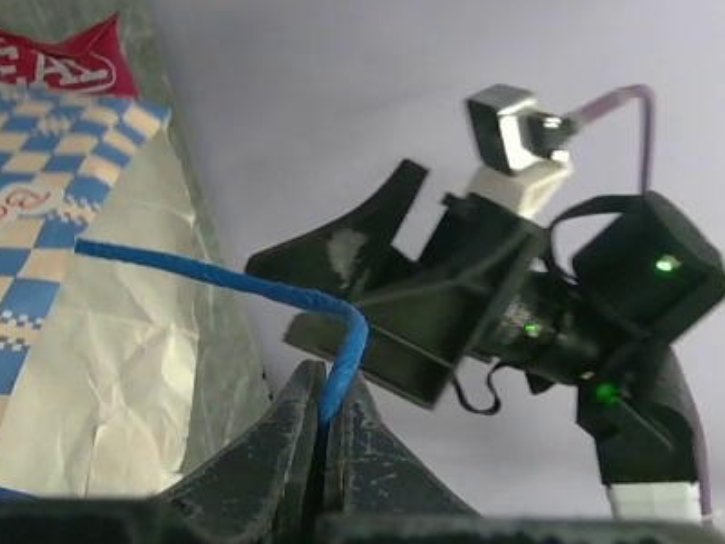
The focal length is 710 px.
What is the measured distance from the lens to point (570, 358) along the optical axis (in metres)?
0.41

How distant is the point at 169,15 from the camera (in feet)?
2.69

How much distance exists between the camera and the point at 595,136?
2.350 feet

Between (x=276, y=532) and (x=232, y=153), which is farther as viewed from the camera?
(x=232, y=153)

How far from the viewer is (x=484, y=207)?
0.37 meters

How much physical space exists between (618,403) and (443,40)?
1.508 feet

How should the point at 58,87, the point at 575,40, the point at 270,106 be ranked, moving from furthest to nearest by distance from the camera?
the point at 270,106
the point at 575,40
the point at 58,87

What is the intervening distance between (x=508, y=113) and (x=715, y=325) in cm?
51.1

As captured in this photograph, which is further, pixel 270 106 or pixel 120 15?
pixel 270 106

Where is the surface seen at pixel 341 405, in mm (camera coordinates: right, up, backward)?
(-3, -22, -115)

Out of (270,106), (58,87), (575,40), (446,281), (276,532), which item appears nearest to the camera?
(276,532)

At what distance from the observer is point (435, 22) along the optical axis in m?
0.73

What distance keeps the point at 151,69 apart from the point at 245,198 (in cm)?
17.9

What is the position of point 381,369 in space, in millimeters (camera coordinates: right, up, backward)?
(9, -45, -331)

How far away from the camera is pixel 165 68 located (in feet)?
2.75

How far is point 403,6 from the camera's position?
0.73m

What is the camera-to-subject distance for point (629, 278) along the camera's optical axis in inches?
15.26

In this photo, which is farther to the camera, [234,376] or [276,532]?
[234,376]

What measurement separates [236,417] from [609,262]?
0.52 metres

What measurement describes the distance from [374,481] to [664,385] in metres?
0.37

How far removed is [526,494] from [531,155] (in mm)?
628

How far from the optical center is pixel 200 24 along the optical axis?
81.1 centimetres

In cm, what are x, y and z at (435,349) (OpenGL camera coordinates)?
(3.5, -3.6, -33.5)
